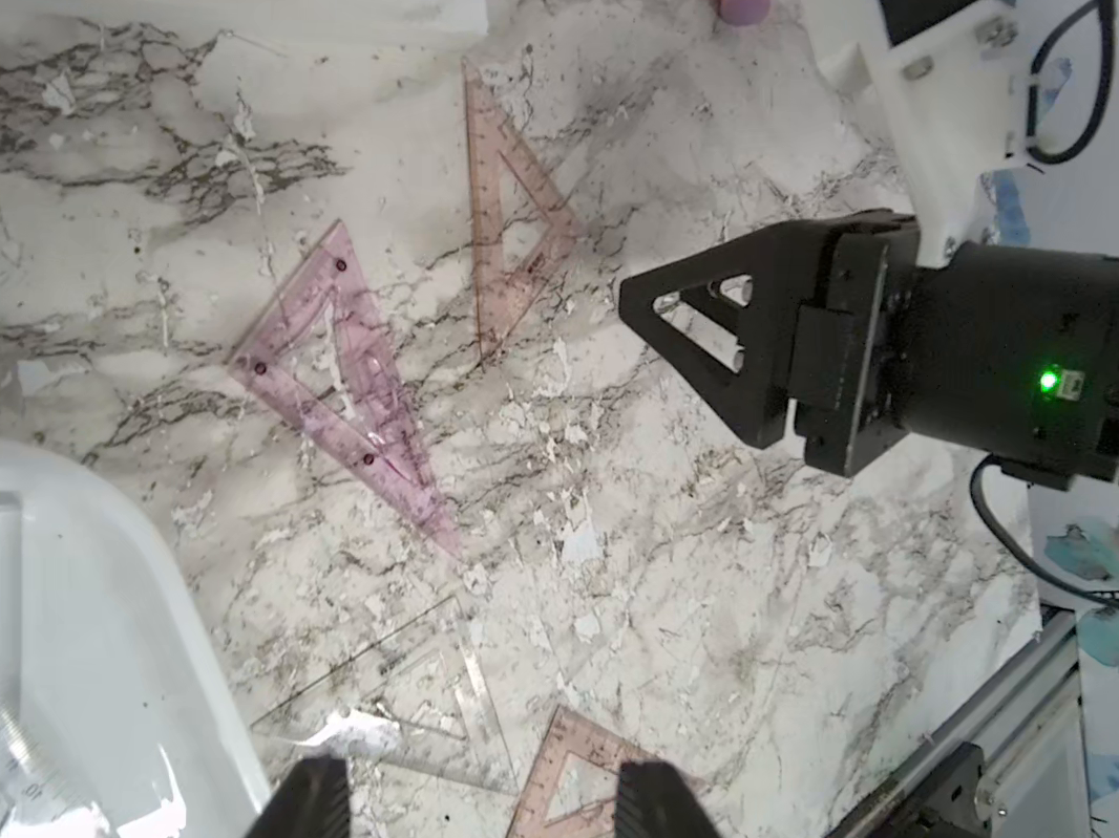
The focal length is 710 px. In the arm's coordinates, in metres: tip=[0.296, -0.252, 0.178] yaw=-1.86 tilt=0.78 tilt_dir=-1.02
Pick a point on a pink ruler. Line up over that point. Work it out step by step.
Pink ruler: pixel (495, 147)
Spot straight below the gripper: (203, 593)
Gap right in the picture ~ 0.112 m
Gap up in the picture ~ 0.165 m
Picture right, in the arm's axes = (cos(yaw), sin(yaw)) = (cos(-1.86), sin(-1.86)) = (-0.285, -0.958)
Picture up, in the arm's axes = (-sin(yaw), cos(yaw)) = (0.958, -0.285)
Move = gap right * picture right + gap up * picture up = 0.112 * (-0.285, -0.958) + 0.165 * (0.958, -0.285) = (0.126, -0.154) m
New position = tip + move = (0.296, -0.252) + (0.126, -0.154) = (0.422, -0.406) m
Distance to move = sqrt(0.126**2 + (-0.154)**2) = 0.199 m
Already lined up (within 0.02 m)? 0.199 >= 0.02, so no
